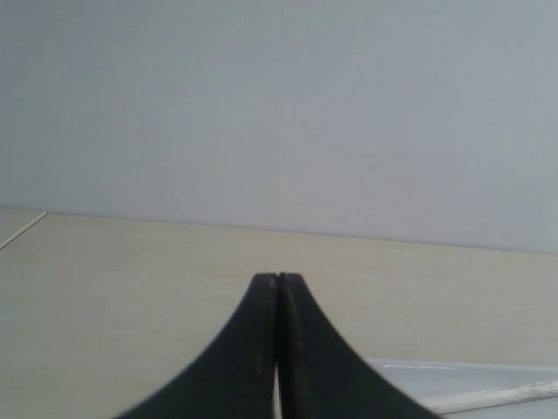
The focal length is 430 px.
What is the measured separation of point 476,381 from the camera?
0.42 m

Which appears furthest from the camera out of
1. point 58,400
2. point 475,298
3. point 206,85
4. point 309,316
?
point 206,85

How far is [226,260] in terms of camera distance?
0.60 metres

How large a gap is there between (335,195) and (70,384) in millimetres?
435

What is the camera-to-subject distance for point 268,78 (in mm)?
608

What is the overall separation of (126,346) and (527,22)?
0.62 m

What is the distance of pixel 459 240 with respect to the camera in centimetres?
70.2

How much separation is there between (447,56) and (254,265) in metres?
0.39

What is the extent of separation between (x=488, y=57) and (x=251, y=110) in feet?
1.09

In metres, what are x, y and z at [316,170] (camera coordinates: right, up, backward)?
(0.060, 0.030, -0.662)

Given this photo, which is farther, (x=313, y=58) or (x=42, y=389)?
(x=313, y=58)

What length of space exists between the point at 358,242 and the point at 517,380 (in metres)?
0.31

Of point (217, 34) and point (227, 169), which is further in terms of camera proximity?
point (227, 169)

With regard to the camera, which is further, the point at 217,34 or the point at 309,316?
the point at 217,34

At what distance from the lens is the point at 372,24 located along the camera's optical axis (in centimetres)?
57.4

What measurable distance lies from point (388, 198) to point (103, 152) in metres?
0.45

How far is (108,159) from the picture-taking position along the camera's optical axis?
2.178 ft

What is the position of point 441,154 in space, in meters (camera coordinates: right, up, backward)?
(0.246, 0.054, -0.644)

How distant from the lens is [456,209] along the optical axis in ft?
2.23

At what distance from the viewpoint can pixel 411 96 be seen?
2.006ft

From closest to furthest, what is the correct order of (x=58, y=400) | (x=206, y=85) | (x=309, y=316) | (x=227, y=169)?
(x=309, y=316)
(x=58, y=400)
(x=206, y=85)
(x=227, y=169)

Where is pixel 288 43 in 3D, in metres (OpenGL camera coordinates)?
(0.015, 0.200, -0.588)

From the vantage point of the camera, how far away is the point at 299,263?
617 millimetres
